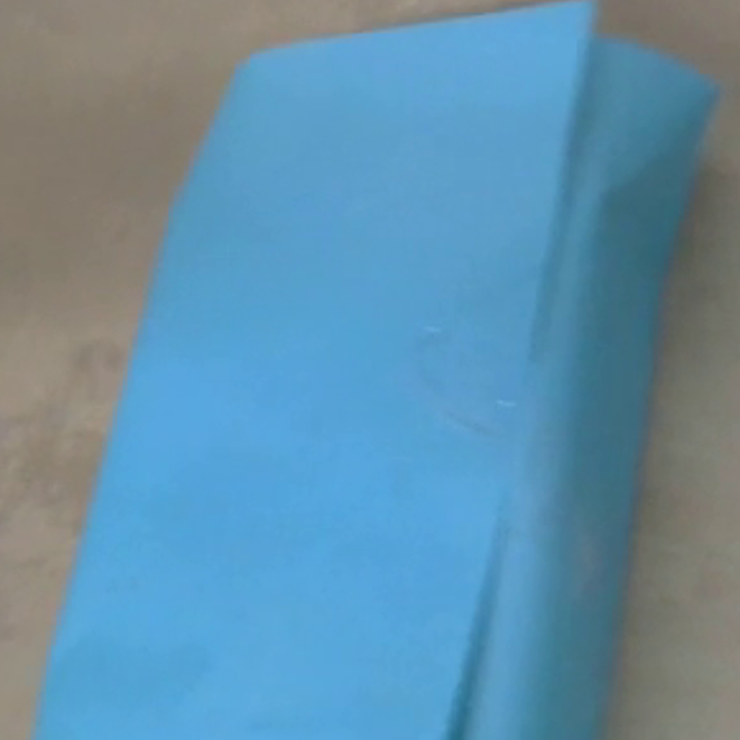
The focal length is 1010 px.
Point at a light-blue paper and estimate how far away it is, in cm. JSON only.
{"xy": [335, 654], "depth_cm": 24.3}
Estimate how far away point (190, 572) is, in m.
0.28
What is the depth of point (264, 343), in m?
0.29
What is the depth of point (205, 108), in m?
0.46
